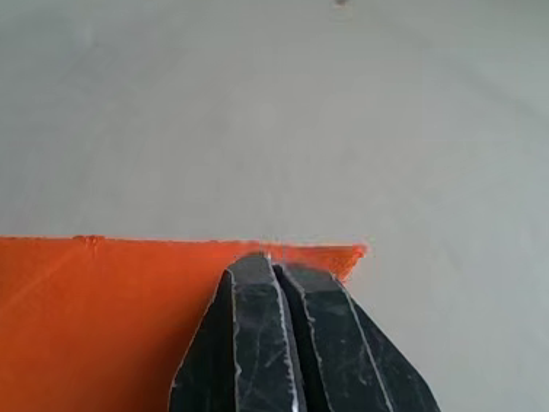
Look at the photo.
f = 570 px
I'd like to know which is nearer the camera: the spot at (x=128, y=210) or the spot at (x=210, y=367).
the spot at (x=210, y=367)
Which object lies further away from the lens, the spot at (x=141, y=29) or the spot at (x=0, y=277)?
the spot at (x=141, y=29)
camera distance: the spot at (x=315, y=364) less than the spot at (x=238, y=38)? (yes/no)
yes
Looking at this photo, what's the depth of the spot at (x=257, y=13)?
16.2 centimetres
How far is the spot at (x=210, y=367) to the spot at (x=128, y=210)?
5.8 centimetres
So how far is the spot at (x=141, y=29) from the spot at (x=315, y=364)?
11.8 centimetres
